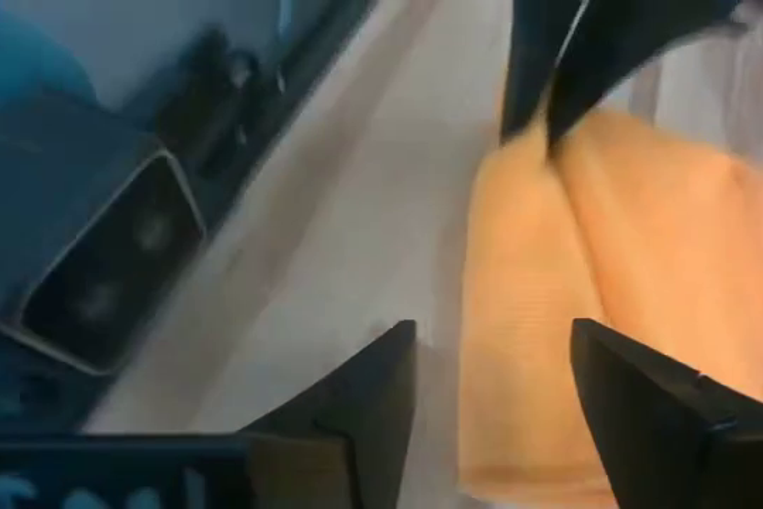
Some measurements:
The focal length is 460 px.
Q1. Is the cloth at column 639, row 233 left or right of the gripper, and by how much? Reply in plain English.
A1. Laterally, the cloth at column 639, row 233 lies away from the gripper tips by 6.3 centimetres right.

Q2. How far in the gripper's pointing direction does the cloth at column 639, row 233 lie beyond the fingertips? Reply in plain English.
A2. The remaining forward travel before the fingers are even with the cloth at column 639, row 233 is 7.3 centimetres.

